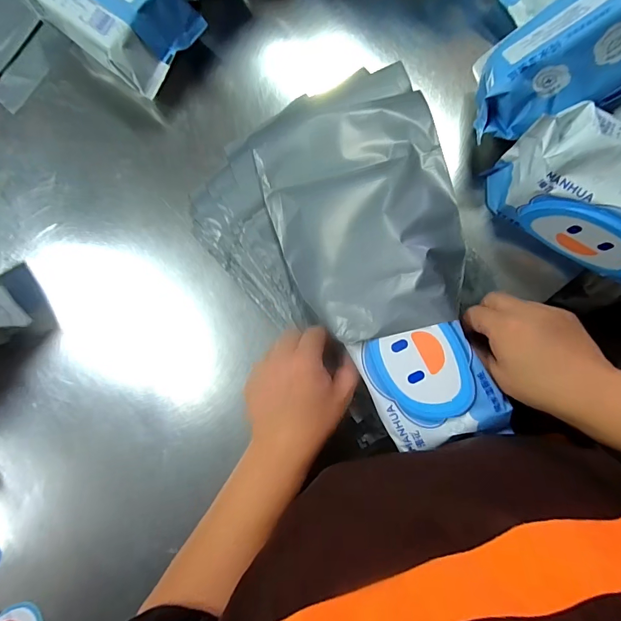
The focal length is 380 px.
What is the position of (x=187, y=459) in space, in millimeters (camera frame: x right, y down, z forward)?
(-145, 175, 438)

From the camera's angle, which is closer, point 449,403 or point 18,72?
point 449,403

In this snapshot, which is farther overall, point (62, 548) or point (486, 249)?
point (62, 548)

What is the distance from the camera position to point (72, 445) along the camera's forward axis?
442mm

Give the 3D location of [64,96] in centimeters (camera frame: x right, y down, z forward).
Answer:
(-31.3, -27.1, 47.2)

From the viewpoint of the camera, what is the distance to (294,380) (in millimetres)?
330

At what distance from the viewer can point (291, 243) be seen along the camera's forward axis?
0.383 meters

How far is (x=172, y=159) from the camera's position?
0.452 metres

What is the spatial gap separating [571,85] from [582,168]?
0.222ft

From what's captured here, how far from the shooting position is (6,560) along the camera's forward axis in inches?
17.45

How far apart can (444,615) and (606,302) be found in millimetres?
840

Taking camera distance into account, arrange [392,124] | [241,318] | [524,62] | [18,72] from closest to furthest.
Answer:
[524,62], [392,124], [241,318], [18,72]

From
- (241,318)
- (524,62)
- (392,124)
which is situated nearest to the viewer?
(524,62)

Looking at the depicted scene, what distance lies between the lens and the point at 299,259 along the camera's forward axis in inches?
14.90

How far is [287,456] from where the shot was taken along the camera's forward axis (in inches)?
12.50

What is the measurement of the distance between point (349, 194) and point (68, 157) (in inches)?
14.30

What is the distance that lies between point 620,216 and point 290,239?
0.906ft

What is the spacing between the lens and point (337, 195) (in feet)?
1.227

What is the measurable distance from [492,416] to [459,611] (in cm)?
17.5

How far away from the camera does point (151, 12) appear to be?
1.302ft

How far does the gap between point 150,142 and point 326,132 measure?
0.221m

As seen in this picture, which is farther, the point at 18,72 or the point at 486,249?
the point at 18,72

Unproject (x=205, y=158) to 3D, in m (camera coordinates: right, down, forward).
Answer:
(-0.125, -0.178, 0.445)
